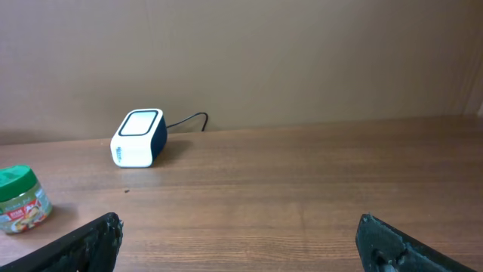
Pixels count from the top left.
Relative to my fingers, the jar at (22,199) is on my left.
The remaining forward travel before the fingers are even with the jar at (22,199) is 21 centimeters.
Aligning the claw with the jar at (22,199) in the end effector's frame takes 32 centimeters to the left and 16 centimeters down.
